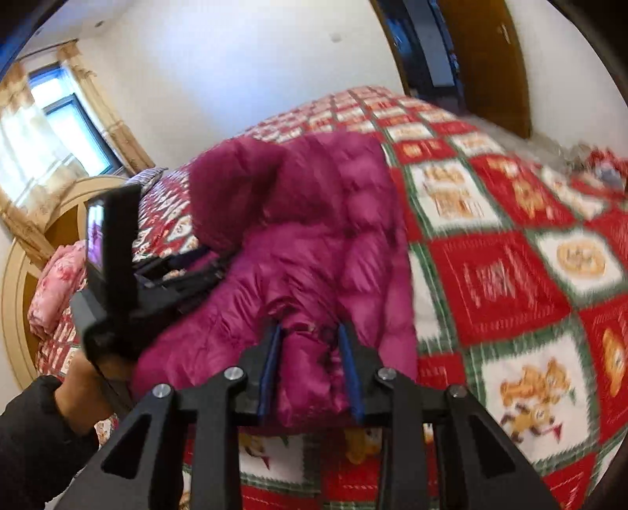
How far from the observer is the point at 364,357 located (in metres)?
0.088

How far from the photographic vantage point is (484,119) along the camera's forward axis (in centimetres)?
157.6

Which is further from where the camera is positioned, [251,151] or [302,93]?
[302,93]

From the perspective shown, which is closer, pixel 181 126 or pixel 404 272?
pixel 404 272

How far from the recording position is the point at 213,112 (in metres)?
1.790

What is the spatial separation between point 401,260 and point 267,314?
9.5cm

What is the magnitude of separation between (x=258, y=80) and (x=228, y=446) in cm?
235.3

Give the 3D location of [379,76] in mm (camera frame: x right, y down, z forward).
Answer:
(655, -1723, 1591)

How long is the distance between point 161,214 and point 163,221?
0.343ft

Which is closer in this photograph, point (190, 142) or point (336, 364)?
point (336, 364)

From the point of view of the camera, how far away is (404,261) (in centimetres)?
15.5

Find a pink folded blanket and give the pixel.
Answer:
(54, 290)

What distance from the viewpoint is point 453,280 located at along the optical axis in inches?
5.99

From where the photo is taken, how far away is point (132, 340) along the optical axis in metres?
0.112

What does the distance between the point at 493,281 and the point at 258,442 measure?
19.7cm

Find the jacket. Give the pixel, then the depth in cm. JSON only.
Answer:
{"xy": [314, 235], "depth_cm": 15.6}

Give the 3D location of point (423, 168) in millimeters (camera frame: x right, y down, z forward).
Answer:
(150, -128, 265)

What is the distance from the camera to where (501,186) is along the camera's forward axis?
0.191 metres

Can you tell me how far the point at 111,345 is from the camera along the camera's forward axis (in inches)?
3.88
